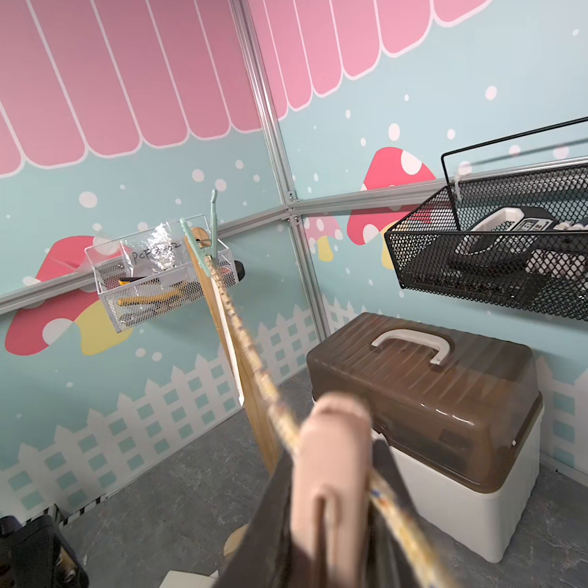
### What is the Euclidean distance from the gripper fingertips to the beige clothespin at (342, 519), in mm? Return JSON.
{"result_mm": 26}

